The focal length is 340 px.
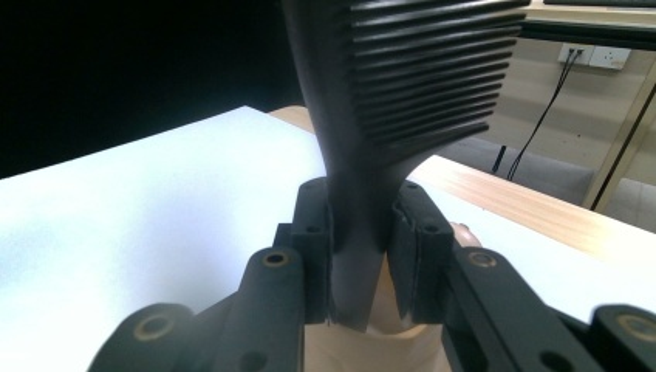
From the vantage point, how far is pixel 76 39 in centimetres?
77.8

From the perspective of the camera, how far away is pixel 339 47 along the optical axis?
0.202 ft

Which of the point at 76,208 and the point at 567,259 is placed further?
the point at 76,208

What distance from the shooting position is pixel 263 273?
66 mm

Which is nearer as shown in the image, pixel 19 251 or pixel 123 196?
pixel 19 251

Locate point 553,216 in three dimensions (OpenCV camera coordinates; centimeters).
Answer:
(22.2, 3.0, 32.8)

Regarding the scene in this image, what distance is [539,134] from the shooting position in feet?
4.05

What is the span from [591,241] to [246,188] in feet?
1.07

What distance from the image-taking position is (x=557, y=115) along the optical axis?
1.17m

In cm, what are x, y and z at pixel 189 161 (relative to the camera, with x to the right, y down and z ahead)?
(-16.2, -2.7, 39.6)

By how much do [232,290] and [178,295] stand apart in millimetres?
37

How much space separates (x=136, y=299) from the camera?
229 mm

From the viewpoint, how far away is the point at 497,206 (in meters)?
0.34

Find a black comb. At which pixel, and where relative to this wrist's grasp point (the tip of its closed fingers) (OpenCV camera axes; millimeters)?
[403,93], offset (7, -25, -43)

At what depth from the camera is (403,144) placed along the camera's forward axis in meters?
0.08

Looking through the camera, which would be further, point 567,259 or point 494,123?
point 494,123

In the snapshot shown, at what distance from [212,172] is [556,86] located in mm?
1218

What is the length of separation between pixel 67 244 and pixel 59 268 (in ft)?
0.10
